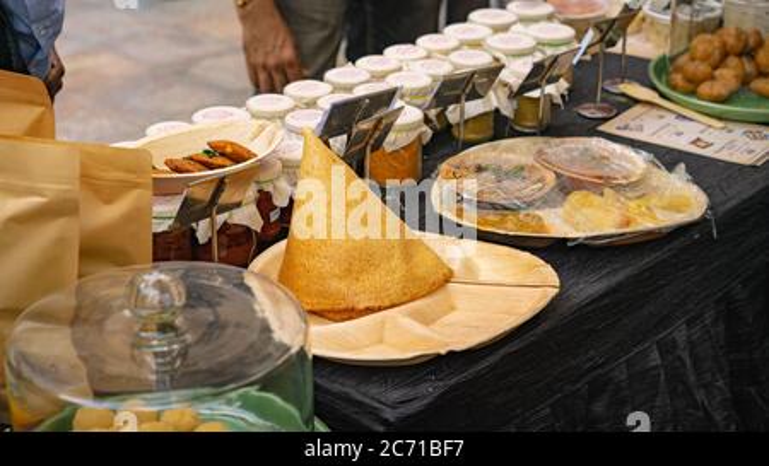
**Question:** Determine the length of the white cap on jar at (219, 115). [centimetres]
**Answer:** Approximately 6.5 cm.

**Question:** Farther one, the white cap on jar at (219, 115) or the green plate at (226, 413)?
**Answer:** That would be the white cap on jar.

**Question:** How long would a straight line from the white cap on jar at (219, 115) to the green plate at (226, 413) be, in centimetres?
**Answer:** Looks like 55.7 cm.

